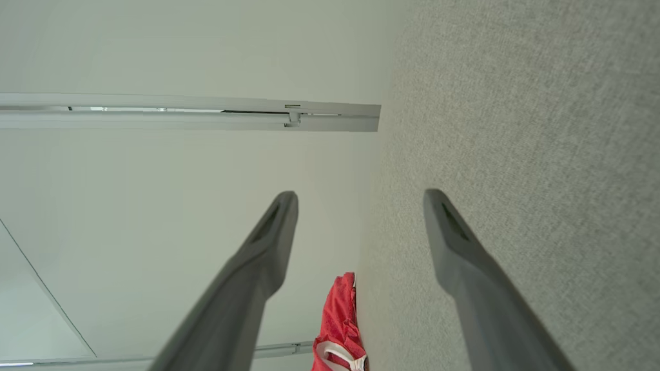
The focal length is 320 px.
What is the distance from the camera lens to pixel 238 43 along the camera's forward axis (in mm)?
657

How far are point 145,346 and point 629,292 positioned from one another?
4.536 feet

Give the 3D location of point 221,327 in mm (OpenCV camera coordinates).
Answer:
(-22, 29, 67)

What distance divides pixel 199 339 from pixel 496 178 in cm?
16.3

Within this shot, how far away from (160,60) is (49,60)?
203 millimetres

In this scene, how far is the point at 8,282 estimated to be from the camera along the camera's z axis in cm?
89.6

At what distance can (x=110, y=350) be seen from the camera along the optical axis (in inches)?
44.46

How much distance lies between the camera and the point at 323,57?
2.246ft

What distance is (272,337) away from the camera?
126.3 centimetres

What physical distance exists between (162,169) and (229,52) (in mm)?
319

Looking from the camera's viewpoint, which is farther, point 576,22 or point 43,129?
point 43,129

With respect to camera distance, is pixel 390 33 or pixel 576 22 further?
pixel 390 33

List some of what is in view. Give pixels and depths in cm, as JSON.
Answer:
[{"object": "garment", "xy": [336, 344], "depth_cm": 56.5}]

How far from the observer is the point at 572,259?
0.415 ft

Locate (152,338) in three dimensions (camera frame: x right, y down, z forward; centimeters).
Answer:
(-60.3, 52.1, 112.1)

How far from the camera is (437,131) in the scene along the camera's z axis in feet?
0.778

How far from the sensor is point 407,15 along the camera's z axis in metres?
0.307

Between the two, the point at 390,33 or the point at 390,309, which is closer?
the point at 390,309
